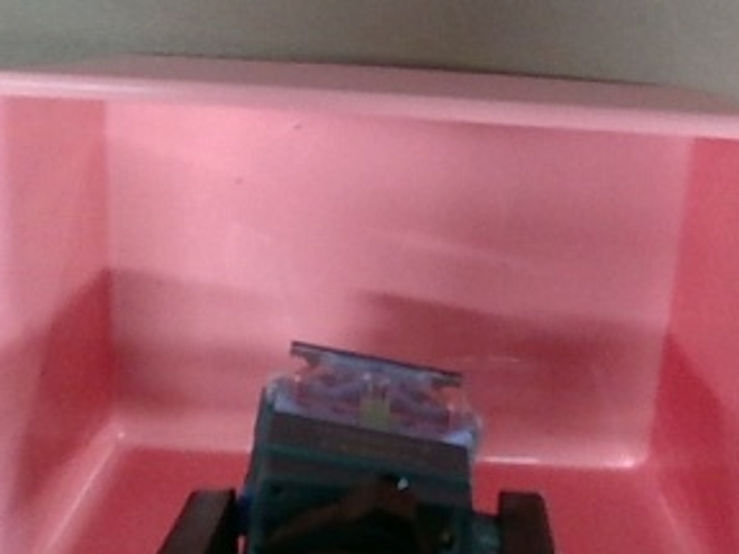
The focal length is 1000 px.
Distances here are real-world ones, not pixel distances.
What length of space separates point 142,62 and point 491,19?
0.238 feet

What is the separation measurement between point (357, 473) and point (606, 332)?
3.76 inches

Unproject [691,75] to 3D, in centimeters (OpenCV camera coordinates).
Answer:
(7.0, -4.4, 21.0)

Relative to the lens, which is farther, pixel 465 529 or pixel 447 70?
pixel 447 70

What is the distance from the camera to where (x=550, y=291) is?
0.746 ft

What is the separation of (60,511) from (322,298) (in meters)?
0.07

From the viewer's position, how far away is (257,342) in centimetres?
23.3

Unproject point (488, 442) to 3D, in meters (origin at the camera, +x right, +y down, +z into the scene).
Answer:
(0.029, 0.039, 0.242)

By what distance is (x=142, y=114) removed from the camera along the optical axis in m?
0.21

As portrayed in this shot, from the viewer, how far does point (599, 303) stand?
0.23 meters

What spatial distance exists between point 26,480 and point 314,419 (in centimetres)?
6.4

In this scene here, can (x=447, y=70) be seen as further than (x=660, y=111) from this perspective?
Yes

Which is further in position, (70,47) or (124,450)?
(124,450)

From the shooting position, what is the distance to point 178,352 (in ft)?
0.77

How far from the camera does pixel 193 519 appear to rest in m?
0.15

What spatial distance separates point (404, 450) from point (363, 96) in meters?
0.06

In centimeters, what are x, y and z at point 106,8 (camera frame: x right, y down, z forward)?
(-5.5, -5.7, 20.9)

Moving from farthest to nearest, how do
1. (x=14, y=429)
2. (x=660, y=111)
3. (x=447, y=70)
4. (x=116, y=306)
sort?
(x=116, y=306) > (x=447, y=70) > (x=14, y=429) > (x=660, y=111)

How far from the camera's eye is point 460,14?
0.677 ft

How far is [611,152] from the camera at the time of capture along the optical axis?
0.21 m

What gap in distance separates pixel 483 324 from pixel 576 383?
0.089 ft

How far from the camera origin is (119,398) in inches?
9.43

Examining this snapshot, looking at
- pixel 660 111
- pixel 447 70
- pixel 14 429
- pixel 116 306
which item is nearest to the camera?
pixel 660 111
